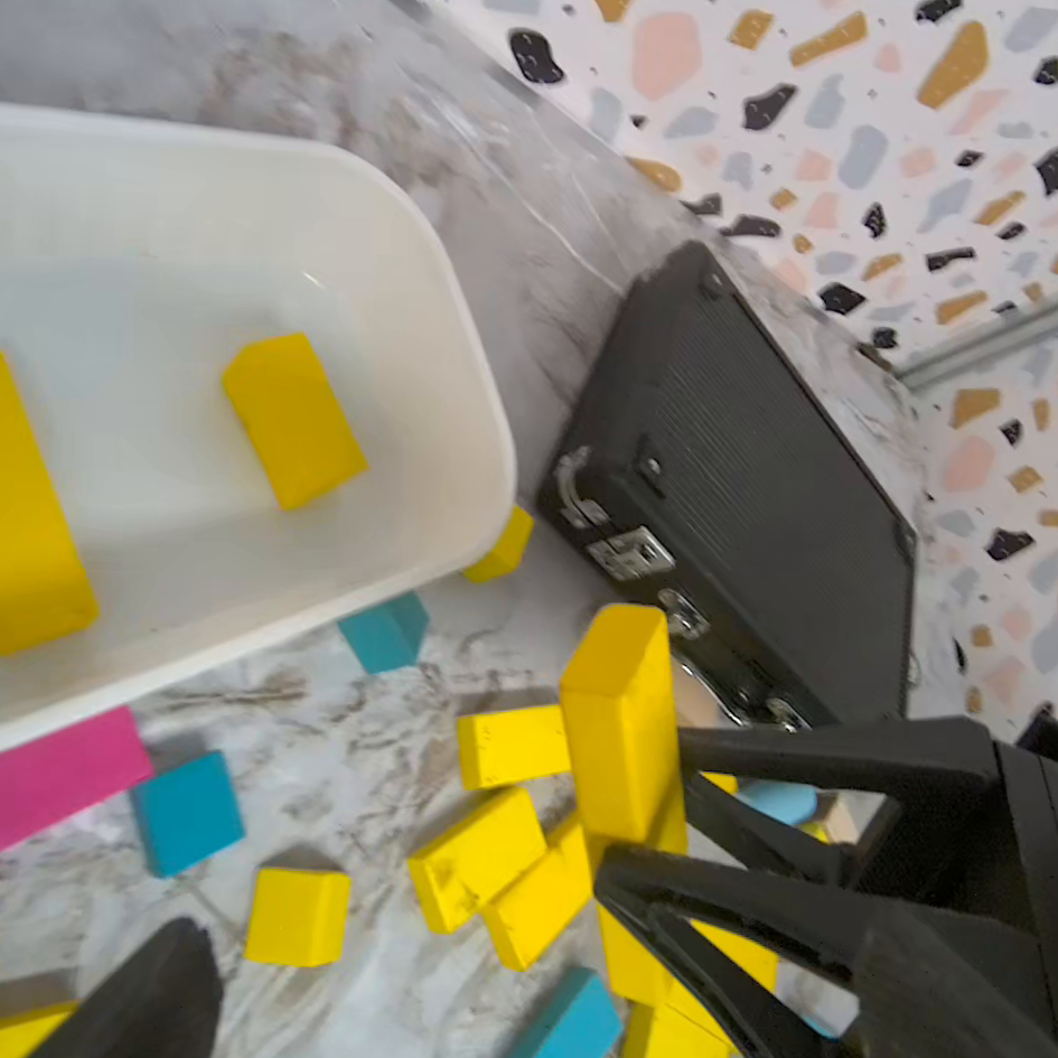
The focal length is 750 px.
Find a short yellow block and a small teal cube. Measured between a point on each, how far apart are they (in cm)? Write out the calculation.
Short yellow block: at (279, 392), depth ~ 29.0 cm
Small teal cube: at (183, 802), depth ~ 24.9 cm
Difference across the image ~ 13.4 cm
Depth difference = 29.0 - 24.9 = 4.1 cm
Straight-line distance = sqrt(difference across the image**2 + depth difference**2) = sqrt(13.4**2 + 4.1**2) = 14.0 cm
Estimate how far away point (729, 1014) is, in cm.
16.0
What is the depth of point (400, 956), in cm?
30.0
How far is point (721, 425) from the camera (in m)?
0.44
